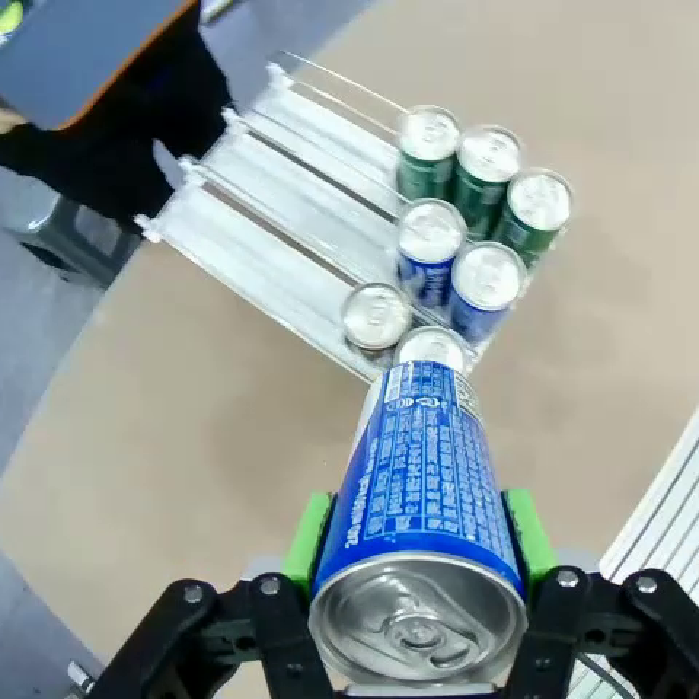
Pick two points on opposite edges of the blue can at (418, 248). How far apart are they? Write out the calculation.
Real size ~ 4.1 cm
Edge pixels: (398, 243), (452, 259)
Size in pixels = sqrt((452 - 398)**2 + (259 - 243)**2) = 56 px
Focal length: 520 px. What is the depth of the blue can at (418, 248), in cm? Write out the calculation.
Depth = focal length * real size / size in pixels = 520 * 4.1 / 56 = 38.1 cm
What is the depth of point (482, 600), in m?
0.104
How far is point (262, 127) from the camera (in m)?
0.539
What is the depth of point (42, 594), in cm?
46.0
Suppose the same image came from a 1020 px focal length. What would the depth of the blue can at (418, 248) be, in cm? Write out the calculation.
Depth = focal length * real size / size in pixels = 1020 * 4.1 / 56 = 74.7 cm
